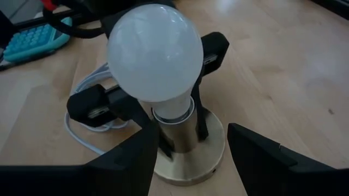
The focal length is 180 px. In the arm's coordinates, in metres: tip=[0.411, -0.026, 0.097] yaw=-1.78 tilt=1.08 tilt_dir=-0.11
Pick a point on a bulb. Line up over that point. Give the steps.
Bulb: at (156, 52)
Spot straight below the gripper: (201, 177)
Error right in the picture: about -0.014 m
Error up in the picture: about 0.023 m
Picture right, in the arm's axes = (cos(yaw), sin(yaw)) = (cos(-1.78), sin(-1.78)) = (-0.208, -0.978)
Picture up, in the arm's axes = (-sin(yaw), cos(yaw)) = (0.978, -0.208)
Move = error right * picture right + error up * picture up = -0.014 * (-0.208, -0.978) + 0.023 * (0.978, -0.208) = (0.025, 0.009) m
New position = tip + move = (0.411, -0.026) + (0.025, 0.009) = (0.436, -0.017) m
Length of the move = sqrt(0.025^2 + 0.009^2) = 0.027 m
Lined up before the move (within 0.02 m)? 0.027 >= 0.02, so no
